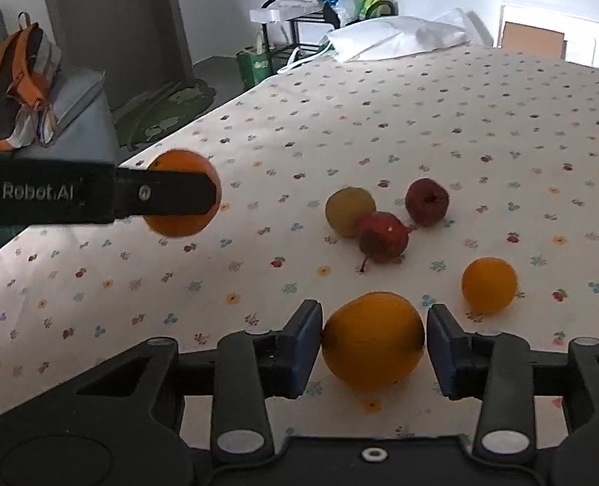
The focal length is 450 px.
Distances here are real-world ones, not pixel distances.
The segment joining the spot at pixel (206, 249) and the spot at pixel (505, 77) has a length of 32.5 cm.
Straight-line distance, the spot at pixel (342, 9) to the spot at pixel (340, 407): 179.4 cm.
In camera coordinates, the spot at pixel (340, 407) has a depth of 16.5 cm.
Of the pair the spot at pixel (505, 77) and the spot at pixel (206, 249), the one farther out is the spot at pixel (505, 77).
